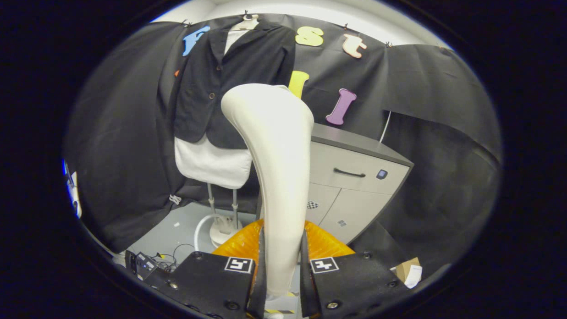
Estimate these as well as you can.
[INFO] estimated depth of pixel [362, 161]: 16 in
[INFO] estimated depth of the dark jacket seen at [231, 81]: 16 in
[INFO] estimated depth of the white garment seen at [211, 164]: 19 in
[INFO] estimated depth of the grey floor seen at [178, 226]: 35 in
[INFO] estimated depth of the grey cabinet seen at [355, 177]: 17 in
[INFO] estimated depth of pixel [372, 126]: 35 in
